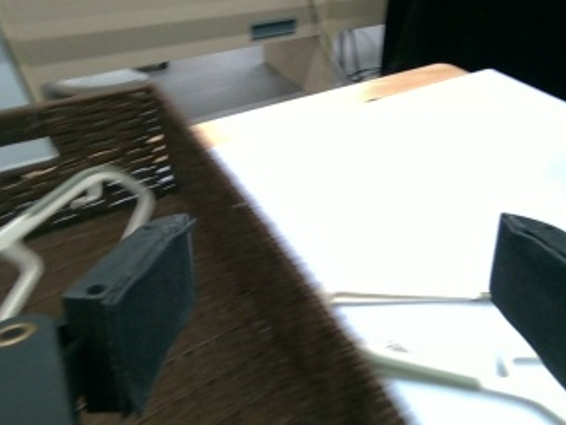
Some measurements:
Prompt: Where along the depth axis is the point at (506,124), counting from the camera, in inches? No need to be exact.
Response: Roughly 21 inches.

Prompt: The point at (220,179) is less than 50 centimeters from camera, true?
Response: Yes.

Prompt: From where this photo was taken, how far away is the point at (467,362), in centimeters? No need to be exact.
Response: Roughly 27 centimeters.

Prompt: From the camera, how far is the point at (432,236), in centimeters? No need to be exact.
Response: Roughly 37 centimeters.

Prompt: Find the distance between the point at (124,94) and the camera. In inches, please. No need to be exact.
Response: Roughly 13 inches.

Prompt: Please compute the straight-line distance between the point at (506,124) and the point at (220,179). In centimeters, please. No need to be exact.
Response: Roughly 47 centimeters.

